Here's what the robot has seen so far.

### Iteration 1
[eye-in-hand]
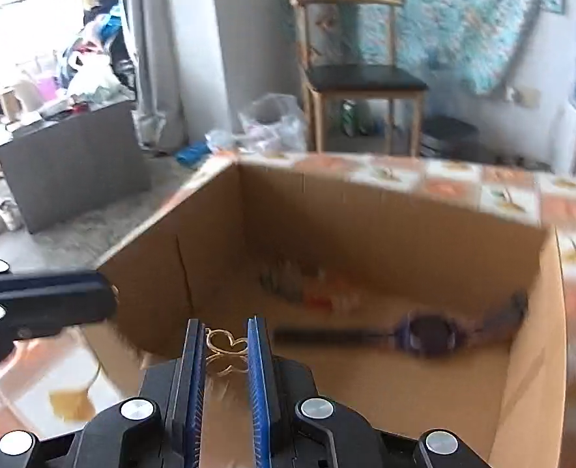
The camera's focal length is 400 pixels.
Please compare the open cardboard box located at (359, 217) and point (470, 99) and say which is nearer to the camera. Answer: the open cardboard box located at (359, 217)

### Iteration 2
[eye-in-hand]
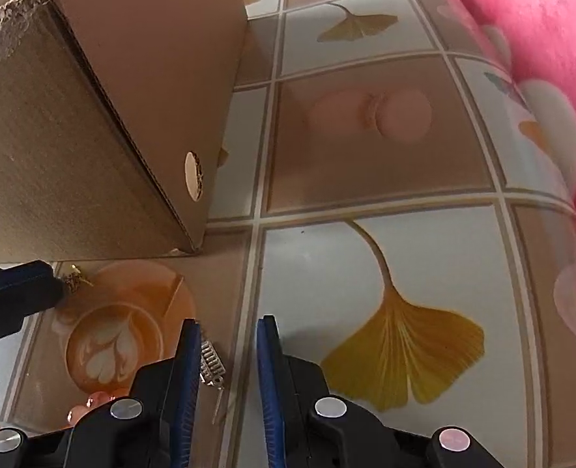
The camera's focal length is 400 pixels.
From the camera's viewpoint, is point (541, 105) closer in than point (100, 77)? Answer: no
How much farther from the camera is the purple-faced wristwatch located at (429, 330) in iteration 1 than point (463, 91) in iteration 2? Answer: 6.4 inches
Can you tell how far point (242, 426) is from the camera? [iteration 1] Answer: 11.3 inches

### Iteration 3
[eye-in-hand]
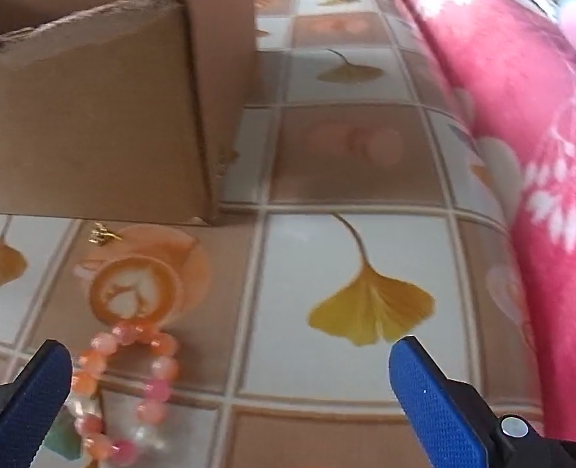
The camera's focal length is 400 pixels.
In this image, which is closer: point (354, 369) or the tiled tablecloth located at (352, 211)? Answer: point (354, 369)
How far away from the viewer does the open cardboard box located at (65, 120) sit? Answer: 5.6 inches
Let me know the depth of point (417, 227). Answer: 7.3 inches
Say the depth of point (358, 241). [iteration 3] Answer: 7.2 inches
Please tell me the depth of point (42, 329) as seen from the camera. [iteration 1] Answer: 5.7 inches
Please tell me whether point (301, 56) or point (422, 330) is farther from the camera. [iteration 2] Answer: point (301, 56)
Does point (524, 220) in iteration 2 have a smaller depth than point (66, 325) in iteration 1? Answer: yes
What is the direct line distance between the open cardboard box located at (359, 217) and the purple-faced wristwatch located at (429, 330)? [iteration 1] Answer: 4.8 inches
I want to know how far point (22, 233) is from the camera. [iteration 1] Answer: 54.5 inches
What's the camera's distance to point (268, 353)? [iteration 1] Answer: 3.9 inches
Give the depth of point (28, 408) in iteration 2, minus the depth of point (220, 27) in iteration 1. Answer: -53.3 inches
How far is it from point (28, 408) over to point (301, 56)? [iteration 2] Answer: 9.0 inches
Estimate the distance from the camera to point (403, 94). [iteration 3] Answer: 10.4 inches
